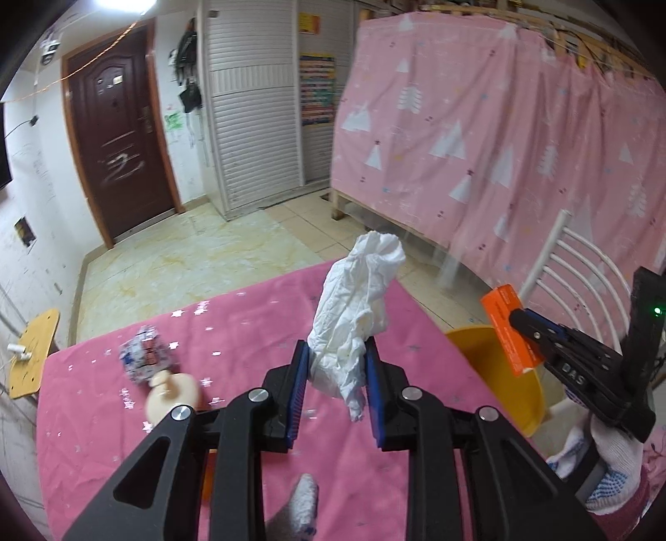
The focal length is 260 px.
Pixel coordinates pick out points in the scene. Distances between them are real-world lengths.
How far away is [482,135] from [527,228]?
480 millimetres

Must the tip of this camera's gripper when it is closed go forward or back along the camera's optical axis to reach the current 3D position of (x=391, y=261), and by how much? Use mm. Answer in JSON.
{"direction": "back", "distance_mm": 19}

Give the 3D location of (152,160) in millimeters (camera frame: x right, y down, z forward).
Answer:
(-1661, -1124, 1684)

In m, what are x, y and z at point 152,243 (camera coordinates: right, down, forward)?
(-1.549, -0.347, 1.763)

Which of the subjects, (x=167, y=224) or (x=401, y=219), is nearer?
(x=401, y=219)

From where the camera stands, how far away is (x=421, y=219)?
1297 mm

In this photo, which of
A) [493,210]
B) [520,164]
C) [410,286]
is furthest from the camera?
[410,286]

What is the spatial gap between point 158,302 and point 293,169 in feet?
5.012

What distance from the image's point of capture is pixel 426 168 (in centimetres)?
118.1

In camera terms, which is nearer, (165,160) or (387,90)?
(387,90)

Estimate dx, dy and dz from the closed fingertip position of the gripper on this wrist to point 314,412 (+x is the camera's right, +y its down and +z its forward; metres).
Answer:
(-0.018, 0.080, 0.078)

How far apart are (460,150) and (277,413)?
1.324m

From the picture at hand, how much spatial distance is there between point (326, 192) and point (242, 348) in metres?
2.234

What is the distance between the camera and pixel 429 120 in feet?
3.497

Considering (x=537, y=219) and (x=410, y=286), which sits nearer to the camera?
(x=537, y=219)

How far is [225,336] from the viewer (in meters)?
0.265

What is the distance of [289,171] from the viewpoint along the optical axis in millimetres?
2048

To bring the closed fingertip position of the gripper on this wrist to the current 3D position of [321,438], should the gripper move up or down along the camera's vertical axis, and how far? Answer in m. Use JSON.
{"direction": "down", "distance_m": 0.097}

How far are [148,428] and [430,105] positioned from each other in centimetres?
152.9

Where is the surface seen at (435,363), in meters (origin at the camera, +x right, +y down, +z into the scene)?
(0.105, 0.083, 0.242)

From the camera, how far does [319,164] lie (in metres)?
2.227

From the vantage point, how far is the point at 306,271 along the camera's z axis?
0.343m

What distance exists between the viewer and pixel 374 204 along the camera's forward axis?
151.6 centimetres

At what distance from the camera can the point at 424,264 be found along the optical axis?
150.2 centimetres

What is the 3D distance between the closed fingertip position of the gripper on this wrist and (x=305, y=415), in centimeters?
11.4

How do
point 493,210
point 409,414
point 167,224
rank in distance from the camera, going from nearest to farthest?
1. point 409,414
2. point 493,210
3. point 167,224

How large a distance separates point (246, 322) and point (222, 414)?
8.72 inches
